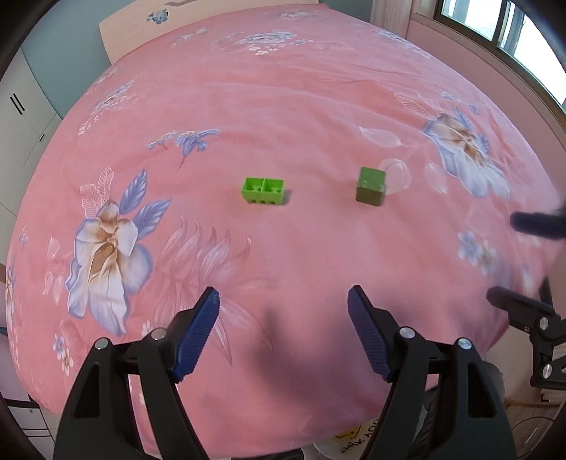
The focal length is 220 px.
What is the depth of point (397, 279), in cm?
18.9
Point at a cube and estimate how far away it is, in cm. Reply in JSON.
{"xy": [370, 186], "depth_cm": 21.2}
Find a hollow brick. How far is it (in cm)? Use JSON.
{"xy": [264, 190], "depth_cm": 22.5}
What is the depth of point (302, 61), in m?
0.387
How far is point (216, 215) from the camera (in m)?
0.229
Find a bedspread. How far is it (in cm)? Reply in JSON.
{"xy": [283, 106], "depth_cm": 30.6}
